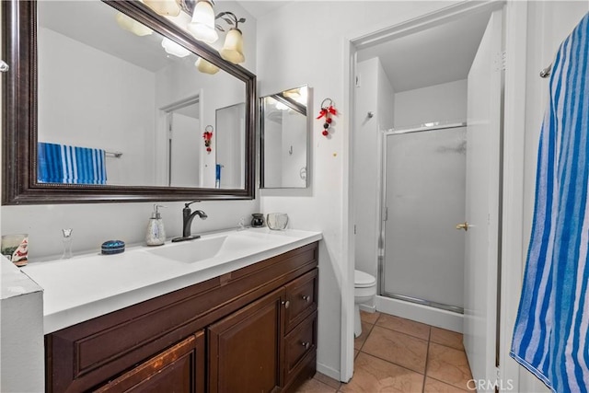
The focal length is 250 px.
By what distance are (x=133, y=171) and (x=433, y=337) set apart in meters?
2.36

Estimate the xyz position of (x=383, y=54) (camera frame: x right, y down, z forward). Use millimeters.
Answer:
(825, -1316, 2328)

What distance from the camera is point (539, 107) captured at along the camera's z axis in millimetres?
1003

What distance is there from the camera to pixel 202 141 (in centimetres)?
148

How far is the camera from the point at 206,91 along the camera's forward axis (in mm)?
1479

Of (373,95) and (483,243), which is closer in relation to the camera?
(483,243)

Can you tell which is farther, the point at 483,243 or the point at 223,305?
the point at 483,243

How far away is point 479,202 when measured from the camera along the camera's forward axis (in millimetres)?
1345

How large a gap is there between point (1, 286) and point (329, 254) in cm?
135

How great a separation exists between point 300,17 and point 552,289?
6.06 feet

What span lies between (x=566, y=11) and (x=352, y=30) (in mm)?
900

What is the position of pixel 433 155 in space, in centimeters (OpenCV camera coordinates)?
(130, -39, 234)

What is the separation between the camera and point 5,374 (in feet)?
1.19

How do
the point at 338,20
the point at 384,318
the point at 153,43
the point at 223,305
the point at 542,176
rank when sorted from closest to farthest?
the point at 542,176
the point at 223,305
the point at 153,43
the point at 338,20
the point at 384,318

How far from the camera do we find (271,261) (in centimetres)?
114

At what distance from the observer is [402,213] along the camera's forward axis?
8.17 feet

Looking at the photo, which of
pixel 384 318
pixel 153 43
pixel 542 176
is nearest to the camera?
pixel 542 176

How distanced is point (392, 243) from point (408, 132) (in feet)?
3.64

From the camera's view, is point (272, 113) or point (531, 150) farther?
point (272, 113)

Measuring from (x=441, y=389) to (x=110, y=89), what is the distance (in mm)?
2289

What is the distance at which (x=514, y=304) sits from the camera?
1.06m

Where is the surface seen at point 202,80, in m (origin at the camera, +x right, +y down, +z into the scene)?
(-0.54, -0.67, 1.45)

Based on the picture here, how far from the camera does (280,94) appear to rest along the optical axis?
1725 millimetres
